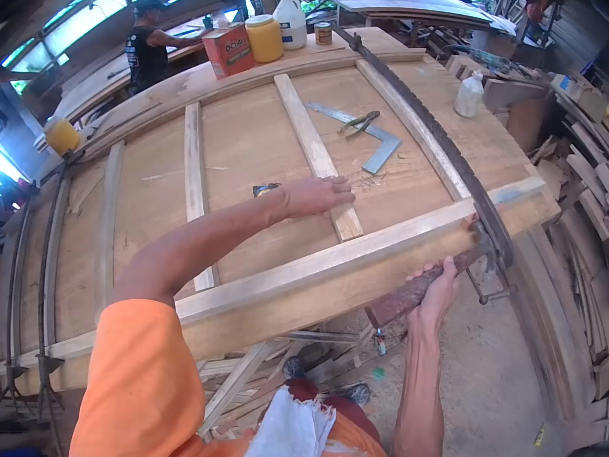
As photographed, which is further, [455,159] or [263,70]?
[263,70]

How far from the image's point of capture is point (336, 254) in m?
0.485

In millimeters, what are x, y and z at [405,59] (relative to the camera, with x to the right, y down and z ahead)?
(381, -675, 859)

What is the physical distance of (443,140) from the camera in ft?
1.890

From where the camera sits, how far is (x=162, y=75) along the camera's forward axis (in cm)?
184.7

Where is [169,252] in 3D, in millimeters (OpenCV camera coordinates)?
(-143, 22, 261)

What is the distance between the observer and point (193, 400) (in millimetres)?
200

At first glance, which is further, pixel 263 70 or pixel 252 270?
pixel 263 70

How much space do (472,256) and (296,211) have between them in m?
0.346

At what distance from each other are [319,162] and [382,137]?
0.673ft

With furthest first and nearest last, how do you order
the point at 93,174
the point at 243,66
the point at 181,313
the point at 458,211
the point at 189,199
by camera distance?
1. the point at 243,66
2. the point at 93,174
3. the point at 189,199
4. the point at 458,211
5. the point at 181,313

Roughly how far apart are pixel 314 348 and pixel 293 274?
1109 mm

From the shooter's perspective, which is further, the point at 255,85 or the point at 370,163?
the point at 255,85

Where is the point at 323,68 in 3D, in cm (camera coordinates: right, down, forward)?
(6.2, -55.4, 81.5)

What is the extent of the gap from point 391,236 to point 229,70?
965mm

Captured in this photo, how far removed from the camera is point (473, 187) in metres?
0.515

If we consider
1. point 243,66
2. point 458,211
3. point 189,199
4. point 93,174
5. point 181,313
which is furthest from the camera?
point 243,66

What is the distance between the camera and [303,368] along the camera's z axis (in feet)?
4.486

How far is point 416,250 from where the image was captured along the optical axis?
526 millimetres

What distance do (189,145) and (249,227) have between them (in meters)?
0.431

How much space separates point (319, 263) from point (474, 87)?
0.696 metres

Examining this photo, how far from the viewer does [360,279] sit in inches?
19.96

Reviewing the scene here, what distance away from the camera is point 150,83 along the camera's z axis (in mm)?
1703
